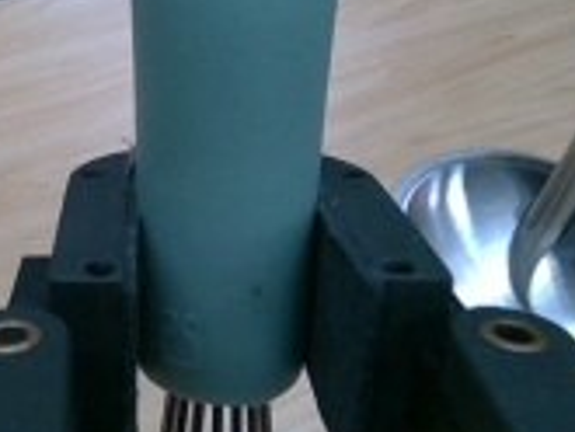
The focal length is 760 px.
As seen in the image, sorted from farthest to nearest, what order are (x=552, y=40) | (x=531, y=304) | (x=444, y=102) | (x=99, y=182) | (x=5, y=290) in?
1. (x=552, y=40)
2. (x=444, y=102)
3. (x=531, y=304)
4. (x=5, y=290)
5. (x=99, y=182)

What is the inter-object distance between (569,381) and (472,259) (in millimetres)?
331

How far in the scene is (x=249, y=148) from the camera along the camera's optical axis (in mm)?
82

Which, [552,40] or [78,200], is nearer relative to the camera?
[78,200]

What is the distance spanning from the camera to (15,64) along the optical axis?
456mm

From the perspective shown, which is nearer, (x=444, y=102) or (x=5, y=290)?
(x=5, y=290)

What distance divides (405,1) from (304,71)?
51.2 centimetres

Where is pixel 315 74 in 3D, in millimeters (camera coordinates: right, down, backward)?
(3, -15, -84)

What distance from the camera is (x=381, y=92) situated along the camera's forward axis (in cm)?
49.0

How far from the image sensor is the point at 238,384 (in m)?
0.10

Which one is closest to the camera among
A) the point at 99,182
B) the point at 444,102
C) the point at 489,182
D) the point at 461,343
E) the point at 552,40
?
the point at 461,343

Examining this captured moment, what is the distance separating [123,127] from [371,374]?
0.37m

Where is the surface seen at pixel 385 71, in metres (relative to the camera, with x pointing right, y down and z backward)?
(0.060, -0.094, -0.506)

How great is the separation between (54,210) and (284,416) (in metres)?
0.16

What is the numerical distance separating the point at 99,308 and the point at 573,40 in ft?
1.79

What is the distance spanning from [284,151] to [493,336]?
2.8 centimetres

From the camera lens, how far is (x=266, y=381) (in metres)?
0.10

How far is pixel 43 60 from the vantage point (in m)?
0.46

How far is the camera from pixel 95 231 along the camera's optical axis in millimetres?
84

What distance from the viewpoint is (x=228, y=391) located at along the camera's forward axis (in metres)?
0.10

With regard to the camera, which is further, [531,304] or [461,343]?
[531,304]

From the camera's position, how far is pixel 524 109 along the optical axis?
1.634 feet

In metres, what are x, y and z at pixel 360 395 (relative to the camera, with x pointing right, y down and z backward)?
(0.007, 0.019, -0.084)
